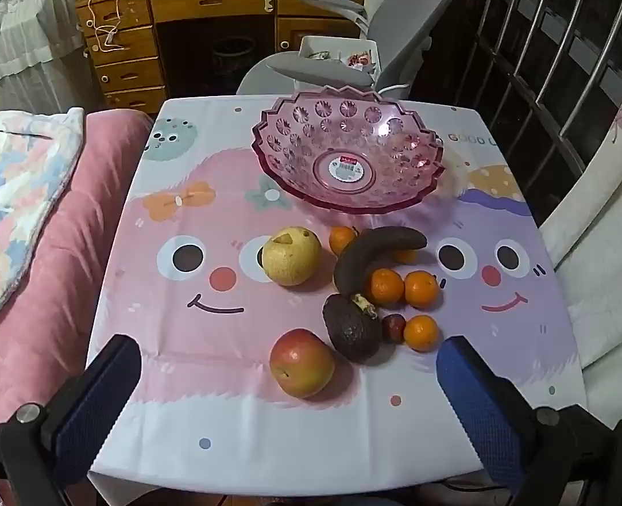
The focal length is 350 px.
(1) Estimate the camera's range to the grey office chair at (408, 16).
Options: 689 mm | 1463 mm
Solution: 689 mm
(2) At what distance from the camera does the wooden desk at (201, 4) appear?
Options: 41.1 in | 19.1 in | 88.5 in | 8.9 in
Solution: 41.1 in
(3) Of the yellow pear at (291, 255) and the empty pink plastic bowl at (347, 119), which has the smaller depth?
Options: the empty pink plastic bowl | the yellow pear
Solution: the yellow pear
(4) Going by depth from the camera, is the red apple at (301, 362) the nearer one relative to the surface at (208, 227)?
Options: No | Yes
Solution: Yes
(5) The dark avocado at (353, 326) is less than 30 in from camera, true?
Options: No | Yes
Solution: Yes
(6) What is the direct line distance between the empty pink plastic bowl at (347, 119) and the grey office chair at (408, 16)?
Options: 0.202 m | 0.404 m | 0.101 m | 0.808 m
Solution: 0.404 m
